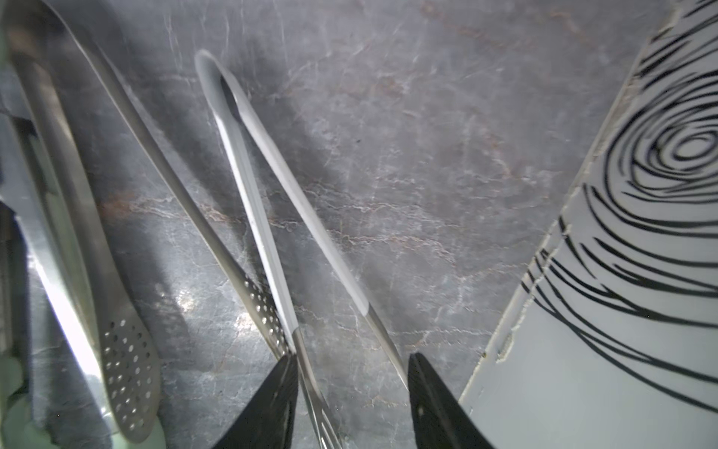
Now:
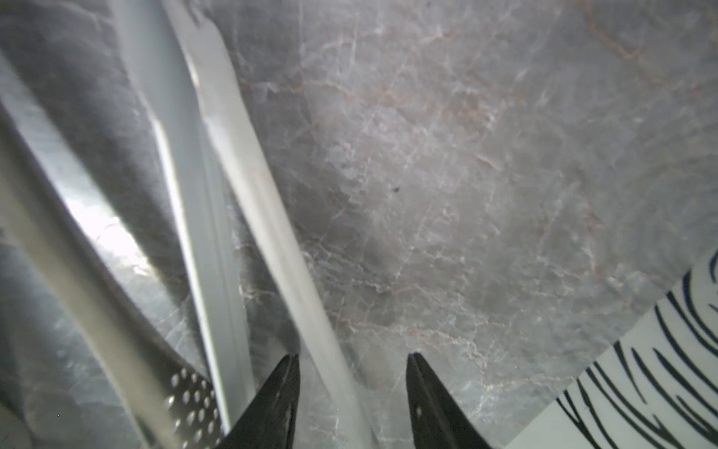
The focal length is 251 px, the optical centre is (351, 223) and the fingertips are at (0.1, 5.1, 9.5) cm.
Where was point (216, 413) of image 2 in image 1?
[277, 319]
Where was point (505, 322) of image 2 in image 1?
[458, 223]
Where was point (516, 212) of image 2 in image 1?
[439, 142]
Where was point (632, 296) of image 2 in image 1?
[547, 190]
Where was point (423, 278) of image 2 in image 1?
[390, 198]
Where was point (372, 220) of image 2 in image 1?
[348, 163]
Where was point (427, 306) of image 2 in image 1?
[398, 218]
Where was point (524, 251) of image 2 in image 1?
[454, 168]
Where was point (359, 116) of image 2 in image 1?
[327, 102]
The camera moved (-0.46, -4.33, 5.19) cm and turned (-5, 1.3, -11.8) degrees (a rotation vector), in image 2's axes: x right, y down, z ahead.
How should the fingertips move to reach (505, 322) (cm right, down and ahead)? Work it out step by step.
In image 1: (458, 223)
Lens distortion: small
With the camera's turn undone = (458, 223) rotated by (5, -1.3, 11.8) degrees = (451, 222)
Shift in y = 222 - 322 = -100 px
Pixels from centre = 222 - 223 = -1 px
Depth = (focal length * move down - pixels from centre * move ahead) / shift = (251 * (-4.33) - (-1) * 5.19) / (-100) = (-1086.83 - (-5.19)) / (-100) = -1081.64 / (-100) = 10.8 cm
Right of the camera ~ 6.7 cm
Down from the camera ~ 4.0 cm
Offset = (right, down, depth) - fingertips = (6.7, 4.0, 10.8) - (0.1, 5.1, 9.5) = (6.6, -1.1, 1.3) cm
Would the fingertips close on that exact spot? no
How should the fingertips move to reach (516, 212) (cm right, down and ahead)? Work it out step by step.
In image 1: (439, 142)
Lens distortion: small, but non-square pixels can throw off triangulation
Depth ~ 9.8 cm
Right of the camera = (x - centre x) * depth / focal length = (516 - 351) * 9.8 / 251 = 6.4 cm
Down from the camera = (y - centre y) * depth / focal length = (212 - 223) * 9.8 / 251 = -0.4 cm
Offset = (right, down, depth) - fingertips = (6.4, -0.4, 9.8) - (0.1, 5.1, 9.5) = (6.3, -5.5, 0.3) cm
Would the fingertips close on that exact spot? no
